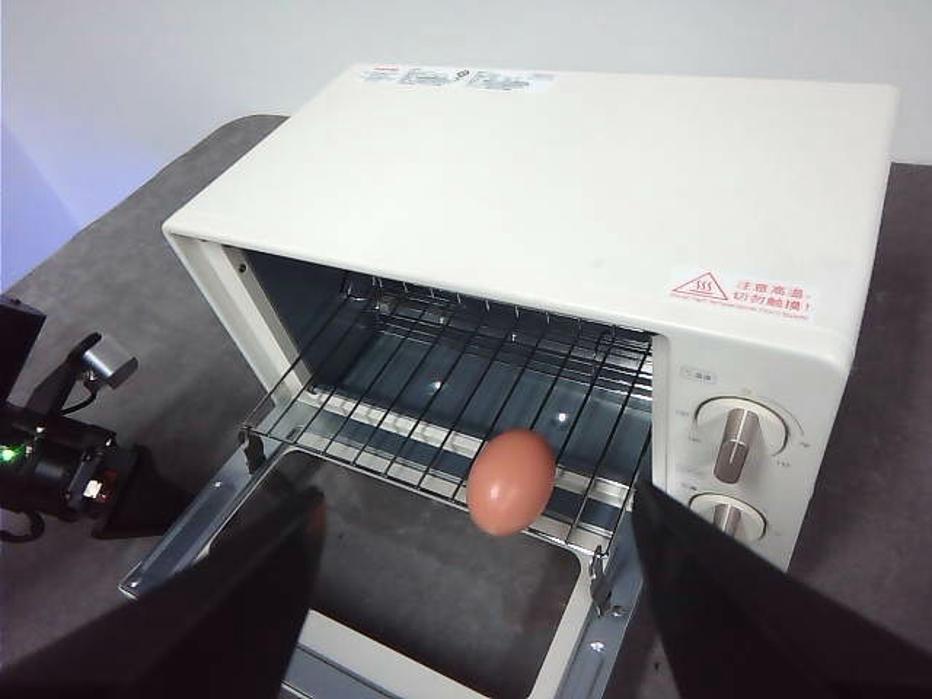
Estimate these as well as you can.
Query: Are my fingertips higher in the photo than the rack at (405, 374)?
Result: no
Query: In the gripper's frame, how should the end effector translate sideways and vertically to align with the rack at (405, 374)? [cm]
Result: 5.8 cm left / 13.9 cm down
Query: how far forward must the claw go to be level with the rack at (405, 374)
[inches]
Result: 14.9 in
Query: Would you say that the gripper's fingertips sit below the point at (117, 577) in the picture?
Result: no
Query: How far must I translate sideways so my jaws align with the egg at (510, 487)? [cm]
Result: 1.7 cm right
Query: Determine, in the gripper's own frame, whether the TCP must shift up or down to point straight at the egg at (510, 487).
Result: down
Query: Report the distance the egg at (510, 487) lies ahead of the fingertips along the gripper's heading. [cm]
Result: 19.5 cm
